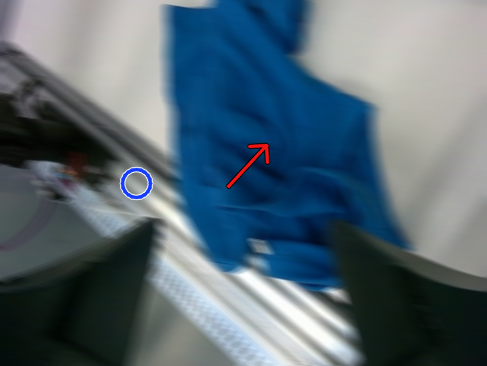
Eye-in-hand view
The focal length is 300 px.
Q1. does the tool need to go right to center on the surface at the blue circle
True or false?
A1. false

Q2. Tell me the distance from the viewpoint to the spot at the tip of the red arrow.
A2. 0.322 m

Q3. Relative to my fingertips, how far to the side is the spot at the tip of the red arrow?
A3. 0.024 m right

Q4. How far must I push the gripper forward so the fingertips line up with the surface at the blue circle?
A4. 0.200 m

